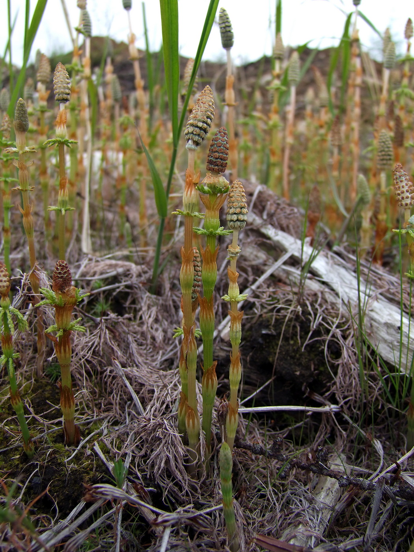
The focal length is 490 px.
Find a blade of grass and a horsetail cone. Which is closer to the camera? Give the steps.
Blade of grass: pixel (345, 62), depth ~ 44.7 cm
Horsetail cone: pixel (200, 119), depth ~ 18.3 cm
Compare the depths: 18.3 < 44.7
Answer: horsetail cone
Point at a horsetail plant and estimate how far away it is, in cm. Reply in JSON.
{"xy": [188, 273], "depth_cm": 19.7}
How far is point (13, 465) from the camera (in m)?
0.208
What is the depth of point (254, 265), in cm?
34.7
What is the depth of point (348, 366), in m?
0.274
